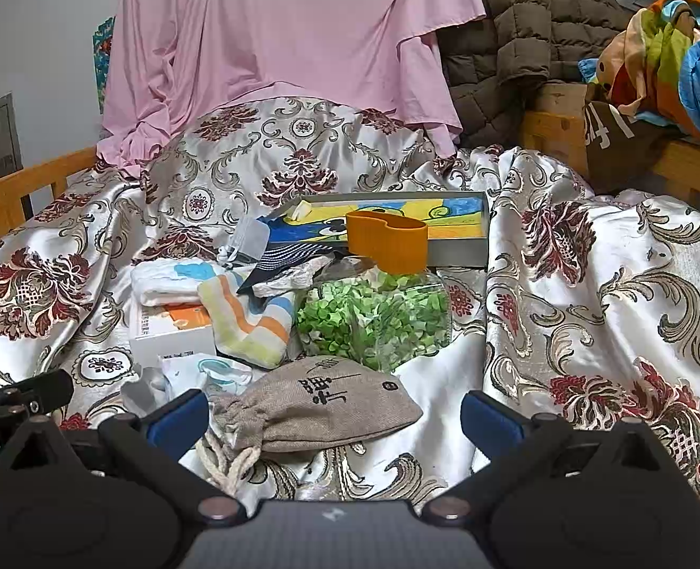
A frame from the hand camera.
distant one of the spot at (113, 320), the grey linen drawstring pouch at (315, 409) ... spot at (113, 320)
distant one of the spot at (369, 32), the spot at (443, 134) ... spot at (369, 32)
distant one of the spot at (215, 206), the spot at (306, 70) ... spot at (306, 70)
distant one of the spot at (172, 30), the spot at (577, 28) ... spot at (172, 30)
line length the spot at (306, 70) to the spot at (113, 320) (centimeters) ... 101
